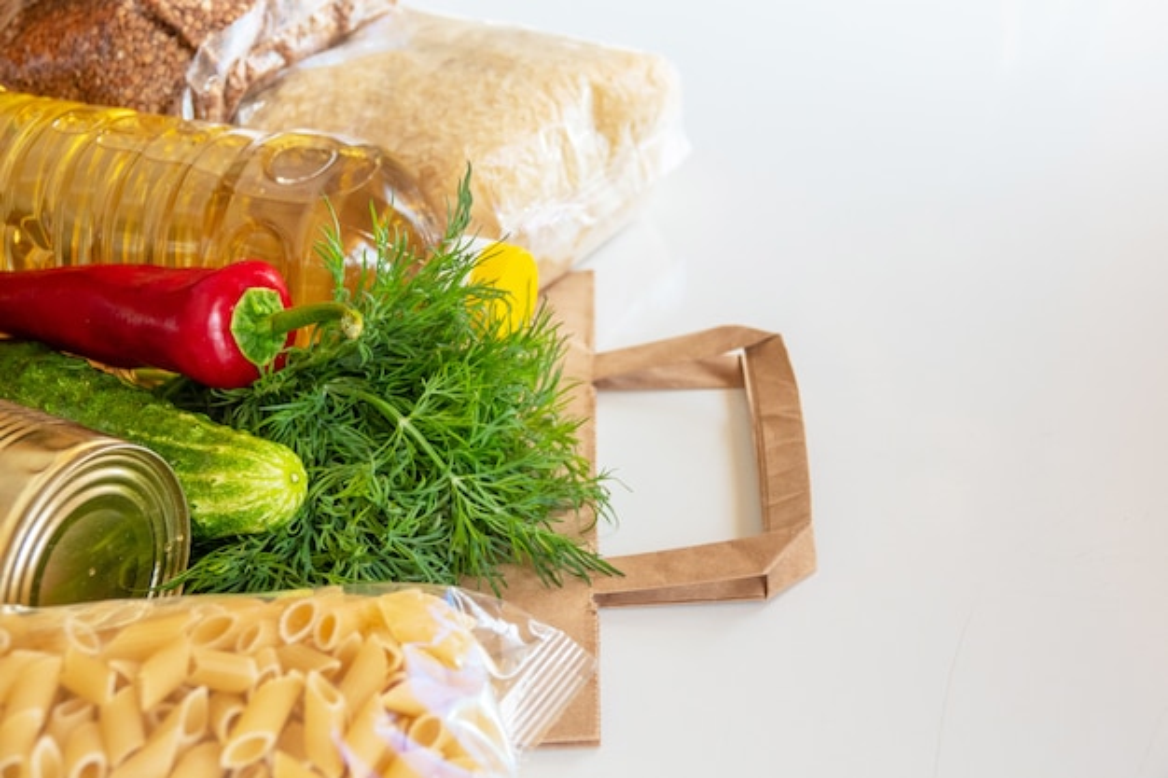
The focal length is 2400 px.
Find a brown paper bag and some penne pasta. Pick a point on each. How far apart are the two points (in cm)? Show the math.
Brown paper bag: at (678, 564), depth ≈ 107.7 cm
Penne pasta: at (262, 721), depth ≈ 85.4 cm
Gap across the image ≈ 16.2 cm
Depth gap = 107.7 − 85.4 = 22.3 cm
Total distance = √(gap across the image² + depth gap²) = √(16.2² + 22.3²) = 27.6 cm
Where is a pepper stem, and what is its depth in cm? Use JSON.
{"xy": [280, 321], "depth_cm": 102.1}
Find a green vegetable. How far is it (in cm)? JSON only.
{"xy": [417, 437], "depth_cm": 106.5}
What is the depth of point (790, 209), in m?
1.38
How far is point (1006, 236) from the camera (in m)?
1.34
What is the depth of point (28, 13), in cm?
131.1
